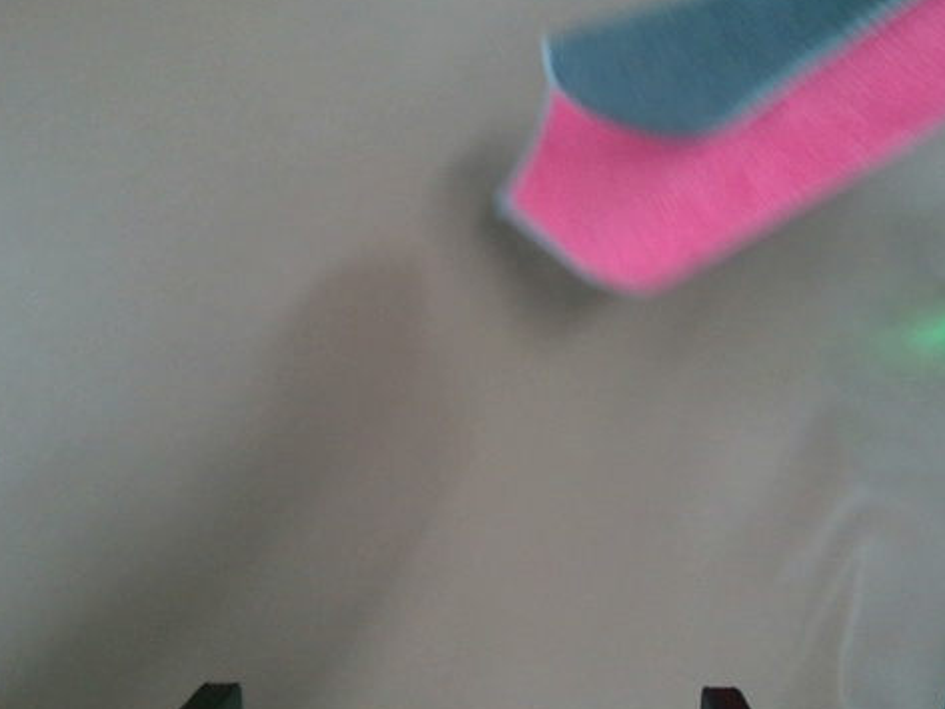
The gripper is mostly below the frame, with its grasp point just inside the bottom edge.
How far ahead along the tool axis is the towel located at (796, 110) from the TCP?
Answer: approx. 17.3cm
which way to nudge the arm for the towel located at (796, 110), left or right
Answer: right
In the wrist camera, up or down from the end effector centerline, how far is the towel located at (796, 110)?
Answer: up 17.3cm
